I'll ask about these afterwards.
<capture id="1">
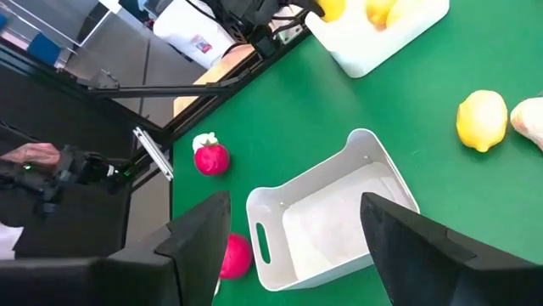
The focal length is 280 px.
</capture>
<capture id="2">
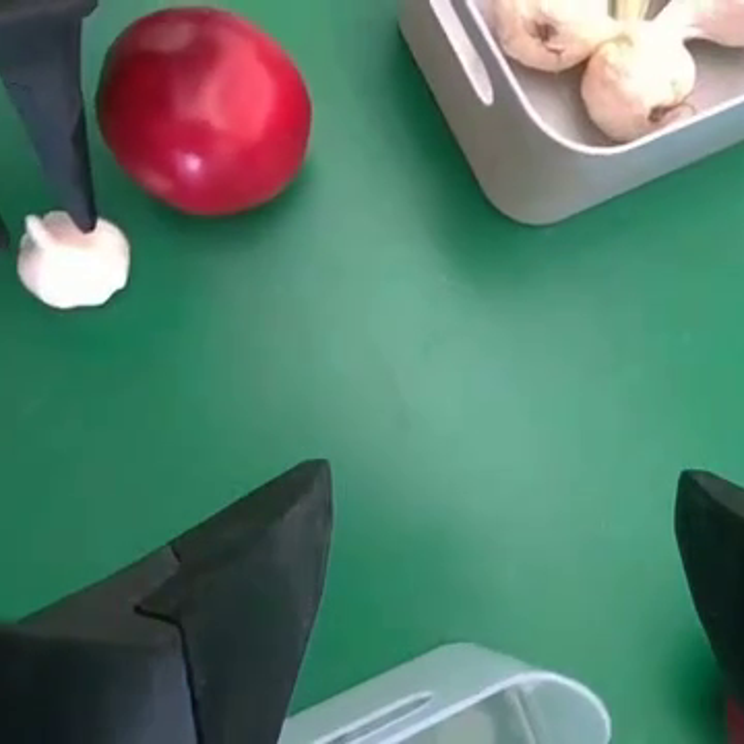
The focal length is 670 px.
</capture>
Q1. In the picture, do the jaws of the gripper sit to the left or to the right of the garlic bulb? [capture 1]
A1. Left

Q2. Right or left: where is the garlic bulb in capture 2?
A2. Left

